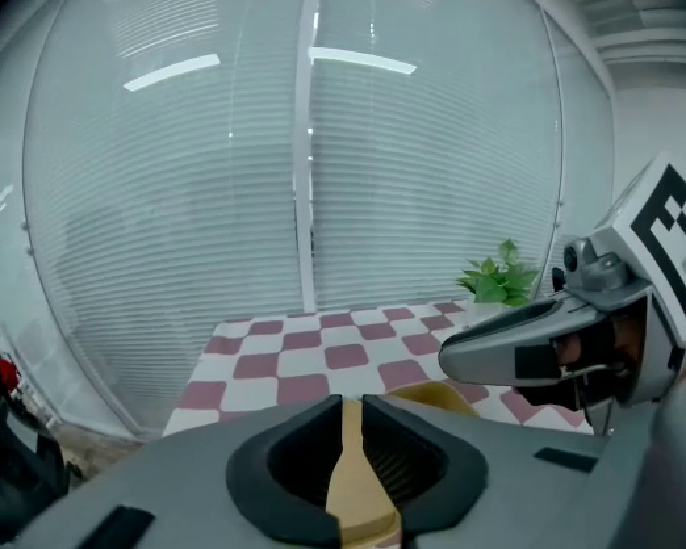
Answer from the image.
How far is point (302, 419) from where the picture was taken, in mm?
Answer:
Around 69 millimeters.
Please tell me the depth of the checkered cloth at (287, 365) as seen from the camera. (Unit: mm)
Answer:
Around 339 millimeters.
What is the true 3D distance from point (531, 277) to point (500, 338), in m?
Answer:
Around 0.371 meters.
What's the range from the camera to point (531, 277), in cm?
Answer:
Around 30.9 centimeters.
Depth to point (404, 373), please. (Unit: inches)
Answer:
Around 12.4 inches.
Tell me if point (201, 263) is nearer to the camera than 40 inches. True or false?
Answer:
True.
